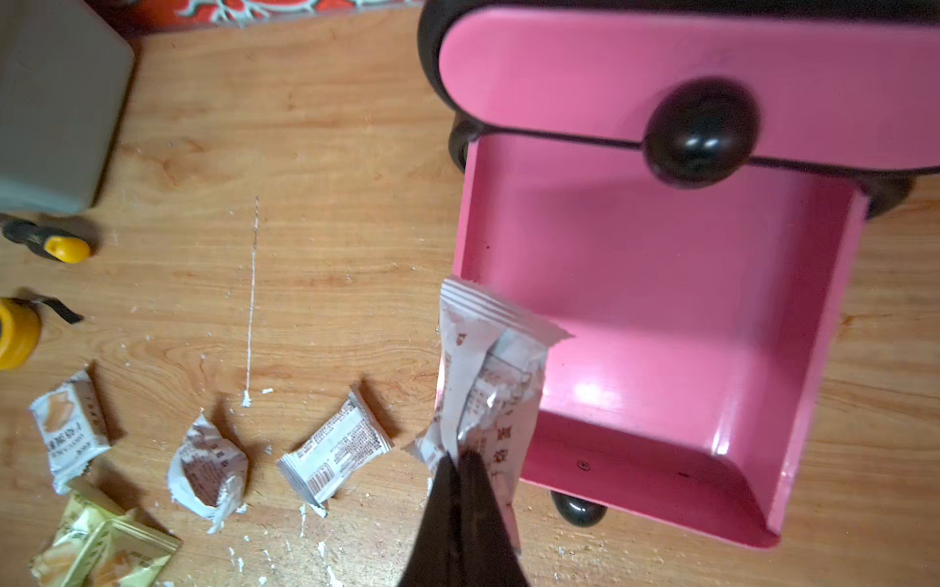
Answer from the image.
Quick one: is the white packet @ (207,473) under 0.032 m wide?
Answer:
No.
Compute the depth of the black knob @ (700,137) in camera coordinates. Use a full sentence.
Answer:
The camera depth at the black knob @ (700,137) is 0.098 m.
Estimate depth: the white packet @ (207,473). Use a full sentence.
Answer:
The camera depth at the white packet @ (207,473) is 0.243 m.
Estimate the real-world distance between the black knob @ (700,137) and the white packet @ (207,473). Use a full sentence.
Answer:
The estimated distance from the white packet @ (207,473) to the black knob @ (700,137) is 0.342 m.
